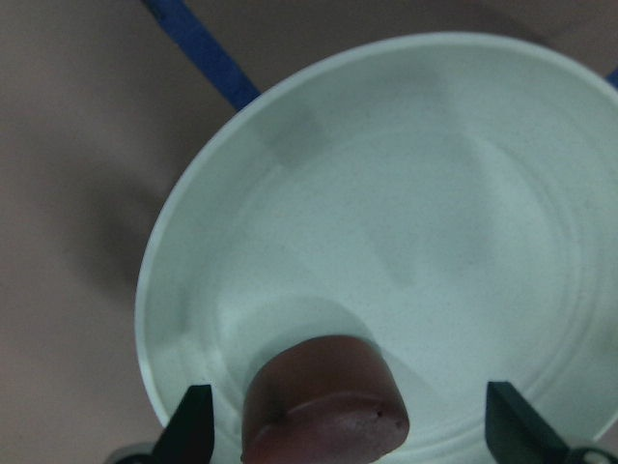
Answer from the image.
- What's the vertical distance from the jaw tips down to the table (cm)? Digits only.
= 2.8
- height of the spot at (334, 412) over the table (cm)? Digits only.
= 3.9
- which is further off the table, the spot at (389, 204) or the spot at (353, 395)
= spot at (353, 395)
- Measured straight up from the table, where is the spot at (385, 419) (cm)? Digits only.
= 4.0
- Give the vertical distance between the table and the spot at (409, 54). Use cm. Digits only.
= 2.3
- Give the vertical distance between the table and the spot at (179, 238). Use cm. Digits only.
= 1.9
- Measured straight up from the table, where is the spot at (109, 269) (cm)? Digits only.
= 0.0
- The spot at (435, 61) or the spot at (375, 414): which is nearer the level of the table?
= spot at (435, 61)
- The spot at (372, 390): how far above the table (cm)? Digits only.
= 3.4
